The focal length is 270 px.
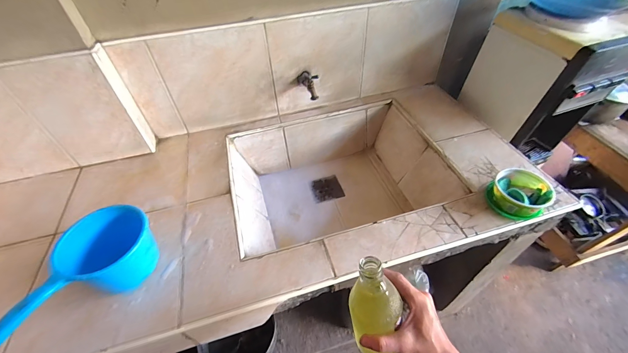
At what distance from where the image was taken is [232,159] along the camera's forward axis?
859 mm

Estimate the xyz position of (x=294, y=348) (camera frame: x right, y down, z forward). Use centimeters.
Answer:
(-8.3, 71.6, 113.8)

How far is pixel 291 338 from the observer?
45.74 inches

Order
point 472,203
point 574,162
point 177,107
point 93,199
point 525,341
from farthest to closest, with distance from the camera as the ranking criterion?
1. point 574,162
2. point 525,341
3. point 177,107
4. point 93,199
5. point 472,203

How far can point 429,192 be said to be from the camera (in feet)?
2.70

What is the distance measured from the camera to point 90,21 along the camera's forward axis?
0.64 meters

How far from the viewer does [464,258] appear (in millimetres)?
950

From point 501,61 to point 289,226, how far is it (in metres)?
0.84

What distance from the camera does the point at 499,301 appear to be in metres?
1.36

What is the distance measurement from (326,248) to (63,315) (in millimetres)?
527

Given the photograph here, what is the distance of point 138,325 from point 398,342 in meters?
0.48

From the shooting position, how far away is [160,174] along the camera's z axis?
799 mm

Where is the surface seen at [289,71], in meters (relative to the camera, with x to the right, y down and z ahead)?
(-0.076, -0.332, 0.863)

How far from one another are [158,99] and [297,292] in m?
0.68

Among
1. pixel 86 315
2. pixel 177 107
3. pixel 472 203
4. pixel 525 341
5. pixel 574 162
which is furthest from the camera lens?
pixel 574 162

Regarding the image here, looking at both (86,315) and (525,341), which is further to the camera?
(525,341)

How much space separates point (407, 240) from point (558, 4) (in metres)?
0.78

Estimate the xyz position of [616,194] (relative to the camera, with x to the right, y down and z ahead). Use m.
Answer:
(1.815, 0.108, 1.642)

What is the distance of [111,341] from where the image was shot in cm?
49.2

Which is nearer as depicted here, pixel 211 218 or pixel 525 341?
pixel 211 218

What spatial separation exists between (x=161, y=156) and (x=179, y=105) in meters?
0.17

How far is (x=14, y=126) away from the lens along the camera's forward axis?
0.70m

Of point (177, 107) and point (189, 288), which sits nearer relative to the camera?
point (189, 288)
